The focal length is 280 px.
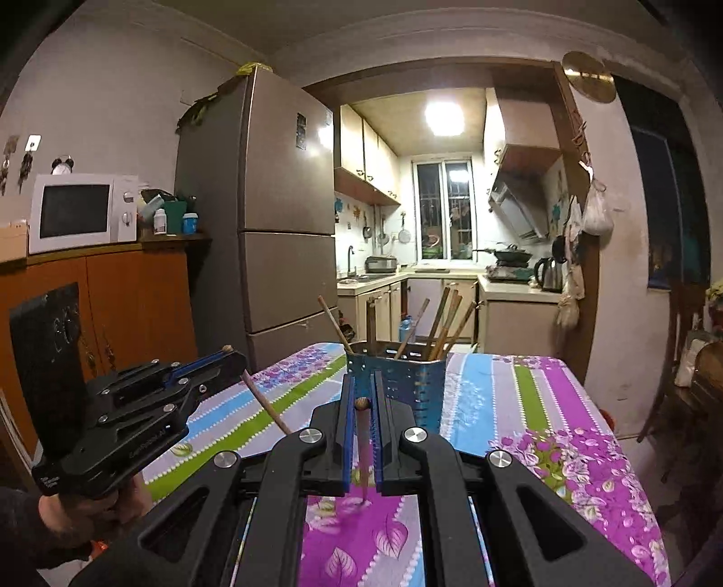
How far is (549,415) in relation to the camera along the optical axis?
387 millimetres

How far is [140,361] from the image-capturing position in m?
0.713

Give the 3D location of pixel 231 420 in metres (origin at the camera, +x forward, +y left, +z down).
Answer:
(0.443, 0.236, 0.207)

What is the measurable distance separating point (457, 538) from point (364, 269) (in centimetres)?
329.8

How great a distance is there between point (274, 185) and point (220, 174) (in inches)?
8.90

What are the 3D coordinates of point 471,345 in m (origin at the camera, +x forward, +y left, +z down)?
(2.834, -1.208, 0.409)

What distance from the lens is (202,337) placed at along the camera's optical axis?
3.519 ft

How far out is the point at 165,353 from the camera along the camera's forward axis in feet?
2.670

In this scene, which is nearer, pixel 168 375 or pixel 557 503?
pixel 557 503

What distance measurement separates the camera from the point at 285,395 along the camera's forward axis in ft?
1.805

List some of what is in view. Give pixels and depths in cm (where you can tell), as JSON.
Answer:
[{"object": "tall fridge", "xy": [280, 226], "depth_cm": 98.4}, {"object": "orange cabinet", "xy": [113, 294]}, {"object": "microwave", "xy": [77, 212]}]

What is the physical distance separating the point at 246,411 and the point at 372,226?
3.187 meters

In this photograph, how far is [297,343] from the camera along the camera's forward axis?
1.094m

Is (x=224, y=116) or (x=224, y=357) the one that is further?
(x=224, y=116)

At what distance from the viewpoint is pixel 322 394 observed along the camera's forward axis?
0.549 meters

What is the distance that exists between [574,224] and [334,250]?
123.4cm

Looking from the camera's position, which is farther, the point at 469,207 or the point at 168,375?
the point at 469,207

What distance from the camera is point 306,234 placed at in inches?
44.32
